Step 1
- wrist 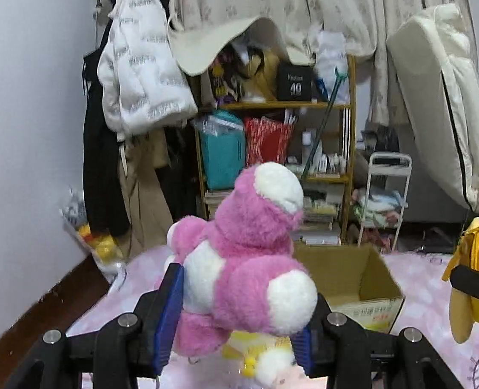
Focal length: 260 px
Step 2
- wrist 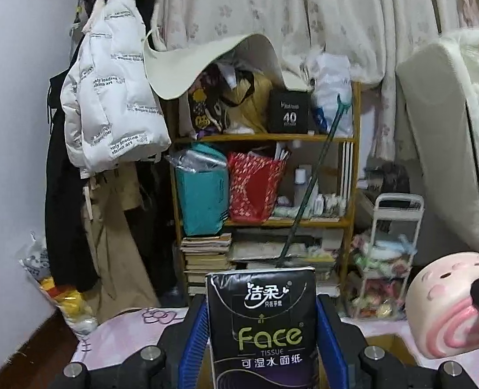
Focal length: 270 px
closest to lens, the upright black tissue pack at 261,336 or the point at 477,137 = upright black tissue pack at 261,336
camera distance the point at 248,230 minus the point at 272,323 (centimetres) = 99
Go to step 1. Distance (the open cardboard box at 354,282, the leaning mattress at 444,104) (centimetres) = 69
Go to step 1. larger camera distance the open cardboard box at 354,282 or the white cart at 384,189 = white cart
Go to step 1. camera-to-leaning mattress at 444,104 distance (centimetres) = 63
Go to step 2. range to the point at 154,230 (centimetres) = 112
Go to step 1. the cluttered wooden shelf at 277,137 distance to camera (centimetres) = 108
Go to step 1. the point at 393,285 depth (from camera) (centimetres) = 31
